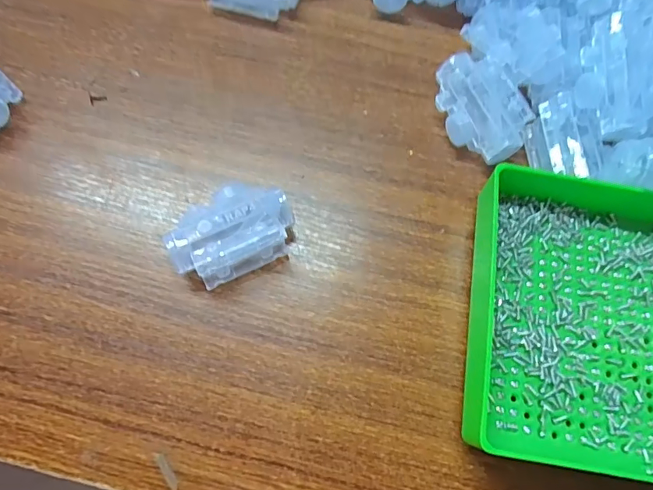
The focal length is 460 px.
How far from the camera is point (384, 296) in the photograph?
26.5 cm

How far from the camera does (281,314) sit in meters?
0.26

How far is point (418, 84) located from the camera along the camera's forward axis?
316mm

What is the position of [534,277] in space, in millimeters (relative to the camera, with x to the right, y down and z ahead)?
(118, 18, 261)

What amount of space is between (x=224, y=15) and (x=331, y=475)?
30.5 cm

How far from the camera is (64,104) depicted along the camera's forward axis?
29.8 cm

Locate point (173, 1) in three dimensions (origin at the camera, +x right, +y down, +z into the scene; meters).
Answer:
(-0.109, -0.174, 0.328)

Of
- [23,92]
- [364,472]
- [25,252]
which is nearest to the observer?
[364,472]

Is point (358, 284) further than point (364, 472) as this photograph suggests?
Yes

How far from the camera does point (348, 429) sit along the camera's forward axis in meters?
0.24

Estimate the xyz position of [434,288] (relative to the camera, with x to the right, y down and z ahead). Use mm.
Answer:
(63, 25, 268)

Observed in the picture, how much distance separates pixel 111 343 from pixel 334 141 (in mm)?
178

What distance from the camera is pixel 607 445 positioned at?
231 millimetres

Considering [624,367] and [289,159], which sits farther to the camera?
[289,159]

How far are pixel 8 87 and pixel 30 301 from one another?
14.1 cm

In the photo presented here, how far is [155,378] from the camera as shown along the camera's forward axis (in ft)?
0.80

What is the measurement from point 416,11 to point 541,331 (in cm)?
24.0

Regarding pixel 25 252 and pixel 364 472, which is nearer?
pixel 364 472

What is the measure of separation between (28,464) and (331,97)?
0.27 metres

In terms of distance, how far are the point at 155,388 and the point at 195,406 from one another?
0.02 m

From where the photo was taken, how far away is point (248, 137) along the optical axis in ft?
0.97

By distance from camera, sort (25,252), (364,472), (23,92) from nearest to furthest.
(364,472) < (25,252) < (23,92)

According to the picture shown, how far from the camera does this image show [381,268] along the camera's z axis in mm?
271
